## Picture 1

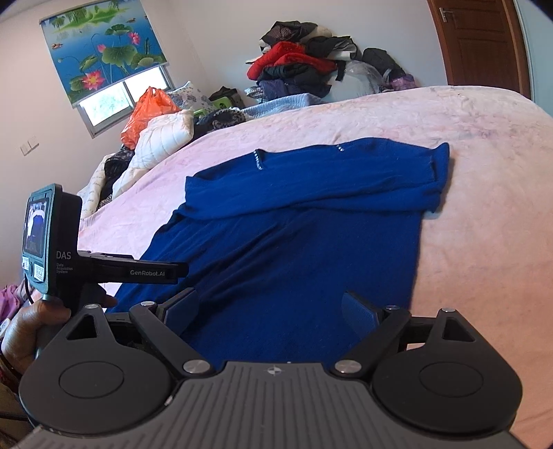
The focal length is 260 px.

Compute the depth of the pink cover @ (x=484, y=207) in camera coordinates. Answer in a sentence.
The range from the camera to the pink cover @ (x=484, y=207) is 22.2 centimeters.
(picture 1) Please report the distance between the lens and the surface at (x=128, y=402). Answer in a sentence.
The scene depth at the surface at (x=128, y=402) is 3.9 centimeters.
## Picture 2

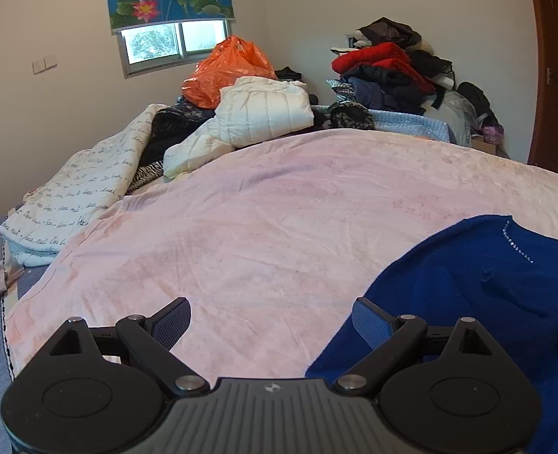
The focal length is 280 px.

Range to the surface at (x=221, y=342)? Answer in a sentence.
The camera sees the surface at (x=221, y=342) at a depth of 24.9 centimeters.
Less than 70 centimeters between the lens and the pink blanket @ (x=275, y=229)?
Yes.
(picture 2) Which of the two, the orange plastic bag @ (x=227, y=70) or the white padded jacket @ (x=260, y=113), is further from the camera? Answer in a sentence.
Of the orange plastic bag @ (x=227, y=70) and the white padded jacket @ (x=260, y=113), the one sitting further away is the orange plastic bag.
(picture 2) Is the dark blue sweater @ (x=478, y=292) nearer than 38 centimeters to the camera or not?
Yes.
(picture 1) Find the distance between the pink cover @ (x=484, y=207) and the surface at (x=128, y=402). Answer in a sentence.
The pink cover @ (x=484, y=207) and the surface at (x=128, y=402) are 33.3 centimeters apart.
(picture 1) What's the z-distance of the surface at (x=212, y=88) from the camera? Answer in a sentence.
The surface at (x=212, y=88) lies at roughly 286.4 centimeters from the camera.
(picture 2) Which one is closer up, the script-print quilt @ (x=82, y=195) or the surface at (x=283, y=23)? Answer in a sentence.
Depth-wise, of the script-print quilt @ (x=82, y=195) and the surface at (x=283, y=23), the nearer is the script-print quilt @ (x=82, y=195).
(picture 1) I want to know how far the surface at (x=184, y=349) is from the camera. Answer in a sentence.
The camera sees the surface at (x=184, y=349) at a depth of 6.4 centimeters.
